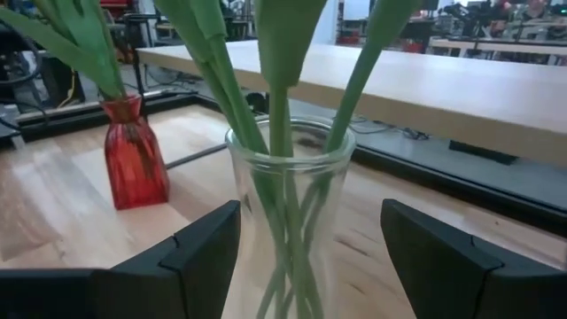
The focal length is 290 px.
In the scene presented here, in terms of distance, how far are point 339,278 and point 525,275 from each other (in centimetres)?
18.2

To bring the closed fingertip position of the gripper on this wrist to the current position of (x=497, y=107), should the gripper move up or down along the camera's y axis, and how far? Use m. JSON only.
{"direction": "up", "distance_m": 0.041}

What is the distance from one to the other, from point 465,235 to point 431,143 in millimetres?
2862

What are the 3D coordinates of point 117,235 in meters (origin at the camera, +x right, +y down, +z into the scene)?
(-0.154, 0.069, 0.262)

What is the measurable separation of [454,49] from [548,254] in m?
2.806

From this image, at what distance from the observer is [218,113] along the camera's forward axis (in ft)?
1.909

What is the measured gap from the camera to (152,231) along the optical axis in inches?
10.47

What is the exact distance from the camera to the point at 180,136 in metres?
0.478

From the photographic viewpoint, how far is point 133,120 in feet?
0.919

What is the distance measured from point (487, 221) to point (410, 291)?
259 millimetres

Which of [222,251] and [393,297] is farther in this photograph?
[393,297]

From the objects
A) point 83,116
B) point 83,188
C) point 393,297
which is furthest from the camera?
point 83,116

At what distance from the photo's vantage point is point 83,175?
0.357 metres

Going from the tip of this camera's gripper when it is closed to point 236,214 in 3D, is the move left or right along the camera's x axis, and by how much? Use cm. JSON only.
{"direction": "left", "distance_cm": 2.7}

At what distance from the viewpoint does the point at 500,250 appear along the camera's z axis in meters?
0.067

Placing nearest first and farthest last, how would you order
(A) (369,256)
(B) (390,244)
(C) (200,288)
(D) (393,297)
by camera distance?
(C) (200,288), (B) (390,244), (D) (393,297), (A) (369,256)

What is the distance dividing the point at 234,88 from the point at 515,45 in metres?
2.886

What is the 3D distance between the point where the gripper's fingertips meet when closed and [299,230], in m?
0.009

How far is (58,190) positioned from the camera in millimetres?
324

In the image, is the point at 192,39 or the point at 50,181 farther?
the point at 50,181

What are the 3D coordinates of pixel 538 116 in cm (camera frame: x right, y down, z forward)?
(10.1, -1.7, 11.3)

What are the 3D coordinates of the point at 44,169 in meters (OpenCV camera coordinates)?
(-0.311, 0.012, 0.368)

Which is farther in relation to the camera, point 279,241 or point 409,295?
point 279,241

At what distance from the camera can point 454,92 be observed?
147mm

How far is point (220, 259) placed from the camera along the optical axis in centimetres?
8.1

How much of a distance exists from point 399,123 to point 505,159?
279.0 cm

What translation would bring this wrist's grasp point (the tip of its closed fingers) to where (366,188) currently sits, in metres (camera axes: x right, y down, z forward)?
(0.086, 0.014, 0.228)
